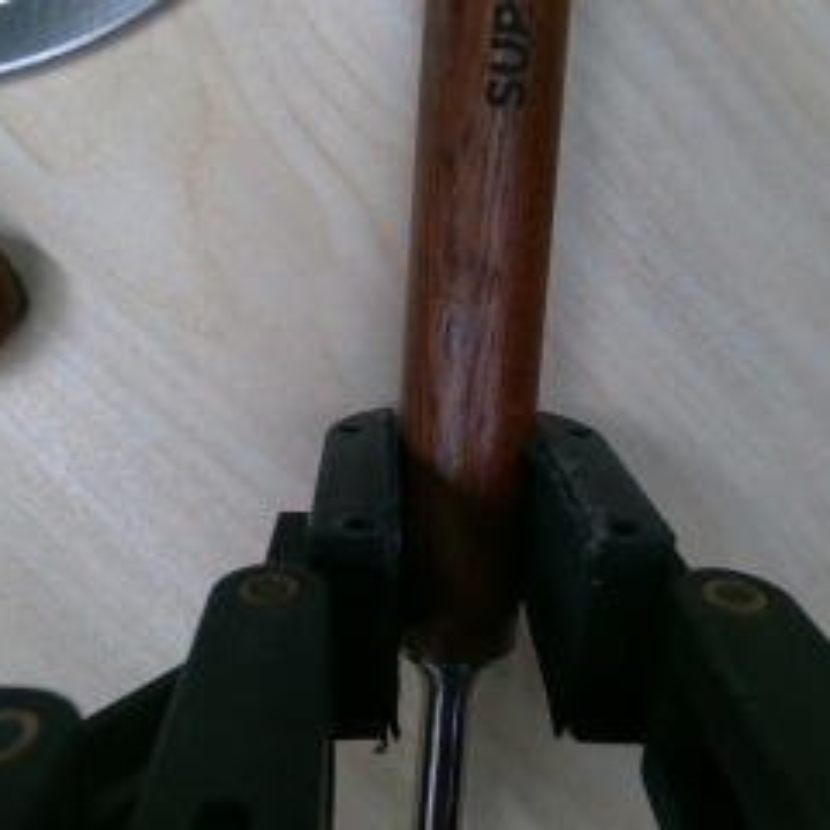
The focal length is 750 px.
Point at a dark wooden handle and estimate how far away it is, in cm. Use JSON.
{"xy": [482, 261], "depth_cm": 7.8}
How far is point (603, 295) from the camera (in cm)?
10.9
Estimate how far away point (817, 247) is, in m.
0.108
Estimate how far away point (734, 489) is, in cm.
11.2
